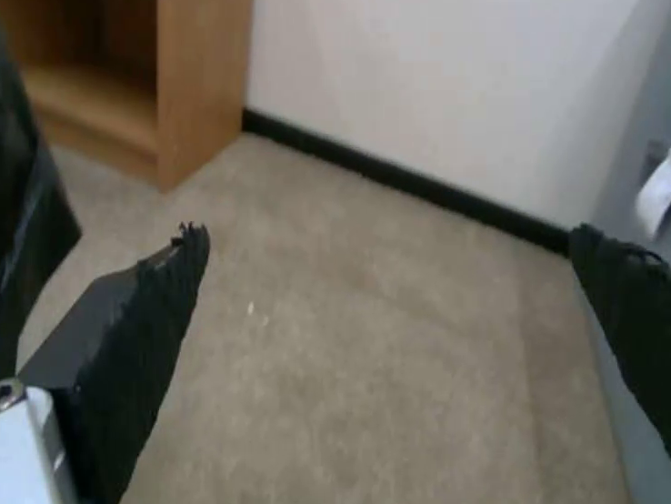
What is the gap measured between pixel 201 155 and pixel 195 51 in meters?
0.162

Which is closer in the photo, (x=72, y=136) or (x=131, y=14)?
(x=72, y=136)

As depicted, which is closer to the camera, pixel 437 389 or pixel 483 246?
pixel 437 389

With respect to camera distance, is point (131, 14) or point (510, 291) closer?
point (510, 291)

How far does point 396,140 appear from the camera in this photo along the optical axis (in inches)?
39.59

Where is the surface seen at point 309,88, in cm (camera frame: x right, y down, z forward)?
(-5.7, -28.2, 101.9)

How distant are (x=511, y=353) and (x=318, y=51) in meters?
0.624

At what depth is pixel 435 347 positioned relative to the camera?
26.82 inches

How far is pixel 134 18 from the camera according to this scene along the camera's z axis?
105.4cm

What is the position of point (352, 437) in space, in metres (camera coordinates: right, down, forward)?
(0.022, 0.168, 0.537)

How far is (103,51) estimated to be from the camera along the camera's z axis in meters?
1.090

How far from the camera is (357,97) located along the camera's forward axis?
0.995 metres

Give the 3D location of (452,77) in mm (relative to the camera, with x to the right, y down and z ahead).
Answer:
(249, -277, 924)

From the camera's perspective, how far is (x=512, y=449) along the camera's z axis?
57.1 centimetres

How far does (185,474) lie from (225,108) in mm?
660

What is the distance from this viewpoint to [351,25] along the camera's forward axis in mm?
943

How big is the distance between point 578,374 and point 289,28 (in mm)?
774

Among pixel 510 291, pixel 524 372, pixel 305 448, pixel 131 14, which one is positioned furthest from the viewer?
pixel 131 14

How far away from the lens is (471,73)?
0.910m

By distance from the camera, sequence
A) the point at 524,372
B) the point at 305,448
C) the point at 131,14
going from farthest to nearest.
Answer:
the point at 131,14, the point at 524,372, the point at 305,448

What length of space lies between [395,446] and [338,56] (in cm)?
66.7

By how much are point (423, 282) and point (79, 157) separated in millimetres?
670

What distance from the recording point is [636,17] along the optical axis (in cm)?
79.2
